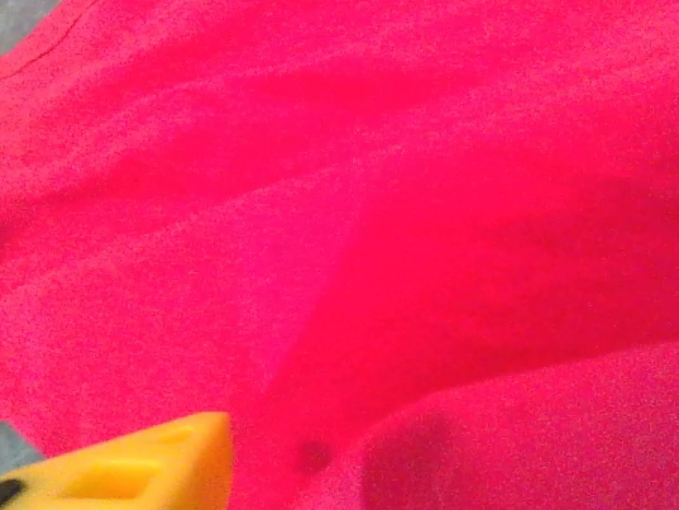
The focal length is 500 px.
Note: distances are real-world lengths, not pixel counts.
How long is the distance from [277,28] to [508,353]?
0.20 metres

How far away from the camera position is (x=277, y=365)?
0.651 feet

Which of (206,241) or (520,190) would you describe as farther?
(206,241)

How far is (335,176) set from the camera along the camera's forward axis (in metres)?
0.21

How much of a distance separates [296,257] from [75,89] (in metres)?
0.20

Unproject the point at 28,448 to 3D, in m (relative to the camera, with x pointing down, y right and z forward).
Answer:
(0.090, -0.145, 0.228)

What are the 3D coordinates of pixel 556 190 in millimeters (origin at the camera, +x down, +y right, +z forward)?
(-24, 80, 185)

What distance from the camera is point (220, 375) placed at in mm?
201

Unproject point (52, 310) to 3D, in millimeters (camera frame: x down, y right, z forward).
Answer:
(26, -132, 224)

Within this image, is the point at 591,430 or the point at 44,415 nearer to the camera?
the point at 591,430

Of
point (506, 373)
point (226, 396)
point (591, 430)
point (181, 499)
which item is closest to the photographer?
point (181, 499)

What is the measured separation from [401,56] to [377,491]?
18.2 cm

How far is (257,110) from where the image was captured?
0.24m

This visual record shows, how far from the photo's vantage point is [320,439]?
0.19 meters

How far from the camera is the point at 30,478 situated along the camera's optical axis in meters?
0.07

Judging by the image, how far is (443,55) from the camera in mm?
225

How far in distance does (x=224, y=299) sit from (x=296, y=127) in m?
0.09

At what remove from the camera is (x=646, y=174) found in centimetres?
17.7

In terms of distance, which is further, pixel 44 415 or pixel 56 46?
pixel 56 46

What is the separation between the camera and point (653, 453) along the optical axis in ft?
0.48

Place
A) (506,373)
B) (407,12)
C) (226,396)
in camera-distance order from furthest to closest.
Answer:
(407,12) → (226,396) → (506,373)

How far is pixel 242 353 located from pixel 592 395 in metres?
0.13

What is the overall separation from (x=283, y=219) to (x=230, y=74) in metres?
0.10
